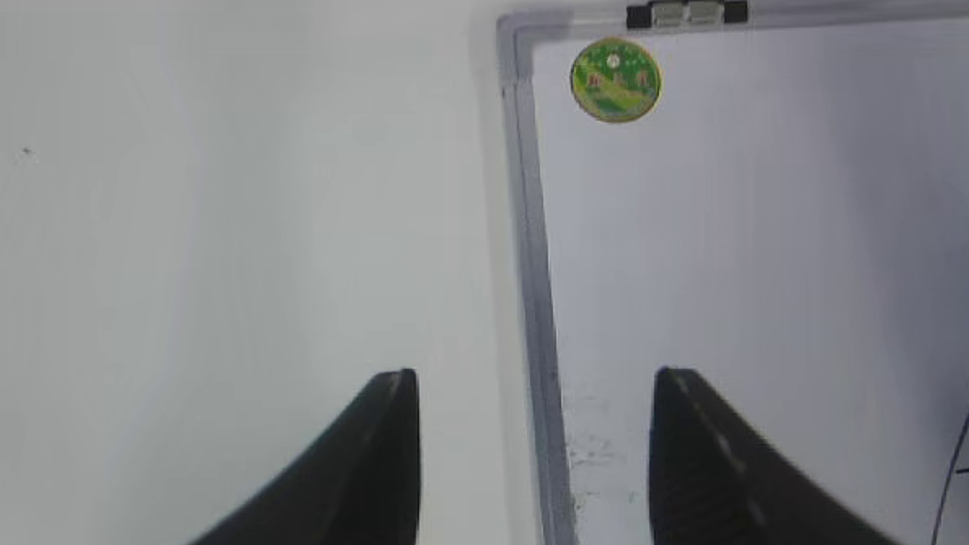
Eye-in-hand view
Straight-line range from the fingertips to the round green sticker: 38.0 cm.
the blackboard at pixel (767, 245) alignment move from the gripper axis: Right: 13.4 cm and down: 10.3 cm.
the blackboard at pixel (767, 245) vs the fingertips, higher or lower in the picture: Higher.
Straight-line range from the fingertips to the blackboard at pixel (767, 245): 36.3 cm.
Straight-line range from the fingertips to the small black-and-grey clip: 41.1 cm.
